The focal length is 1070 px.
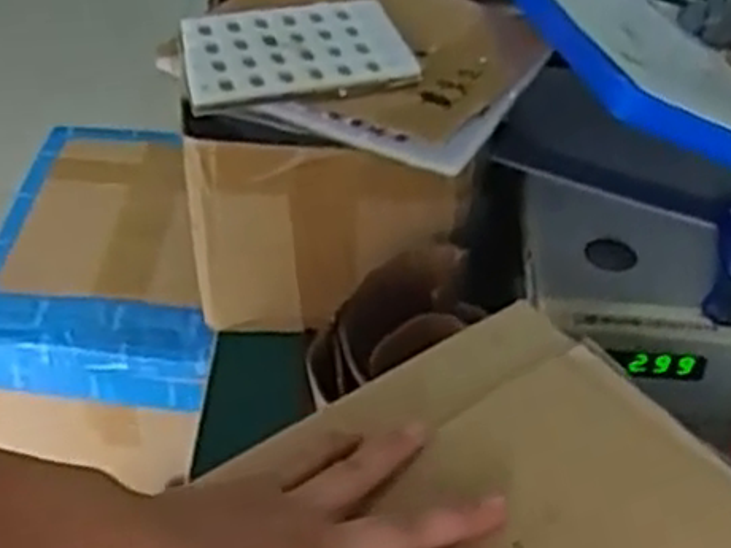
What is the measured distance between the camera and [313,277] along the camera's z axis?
0.81m

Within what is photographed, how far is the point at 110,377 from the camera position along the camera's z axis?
1.20m

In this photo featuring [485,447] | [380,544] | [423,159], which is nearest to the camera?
[380,544]

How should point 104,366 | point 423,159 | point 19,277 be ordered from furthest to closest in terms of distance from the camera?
1. point 19,277
2. point 104,366
3. point 423,159

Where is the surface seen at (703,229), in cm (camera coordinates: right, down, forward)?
(23.7, -3.1, 73.5)

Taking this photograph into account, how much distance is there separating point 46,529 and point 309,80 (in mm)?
404

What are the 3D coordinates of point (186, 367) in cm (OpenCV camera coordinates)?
(-19.6, 10.4, 119.4)

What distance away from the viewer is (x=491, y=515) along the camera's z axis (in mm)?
463

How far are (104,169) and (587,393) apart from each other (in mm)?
983

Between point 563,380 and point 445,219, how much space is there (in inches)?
10.21

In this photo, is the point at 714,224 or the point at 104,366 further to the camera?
the point at 104,366

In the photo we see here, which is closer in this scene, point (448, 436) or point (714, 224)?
point (448, 436)

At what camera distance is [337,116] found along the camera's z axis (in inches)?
28.23

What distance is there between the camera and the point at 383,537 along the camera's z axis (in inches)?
17.55

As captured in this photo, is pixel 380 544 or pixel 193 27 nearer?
pixel 380 544

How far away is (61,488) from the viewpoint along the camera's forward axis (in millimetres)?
395

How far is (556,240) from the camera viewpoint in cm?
76.4

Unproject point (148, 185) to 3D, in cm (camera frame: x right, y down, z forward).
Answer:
(-27.1, -11.1, 136.5)

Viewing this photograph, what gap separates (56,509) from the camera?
1.270 ft

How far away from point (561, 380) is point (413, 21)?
38.6 centimetres

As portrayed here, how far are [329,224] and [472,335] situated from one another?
23.5 centimetres

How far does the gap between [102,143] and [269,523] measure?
1.04 m

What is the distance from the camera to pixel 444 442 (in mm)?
500
